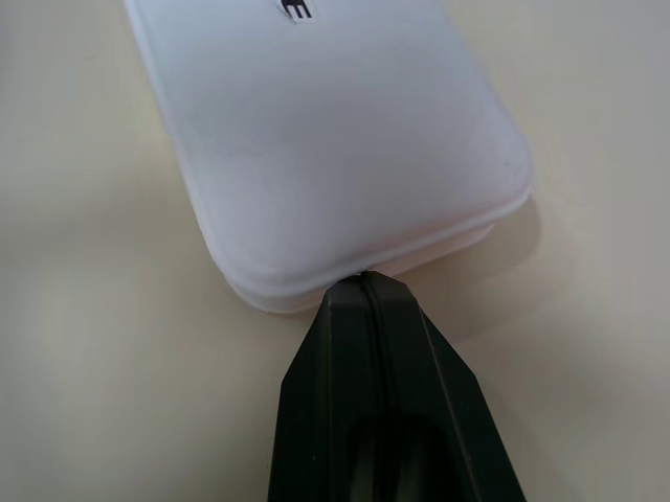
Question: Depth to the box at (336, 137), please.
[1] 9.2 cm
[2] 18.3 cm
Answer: [1] 9.2 cm

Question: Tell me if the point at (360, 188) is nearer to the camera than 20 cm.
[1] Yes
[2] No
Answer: [1] Yes

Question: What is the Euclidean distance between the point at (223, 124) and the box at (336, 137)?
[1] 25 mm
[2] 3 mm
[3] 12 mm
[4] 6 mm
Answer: [1] 25 mm

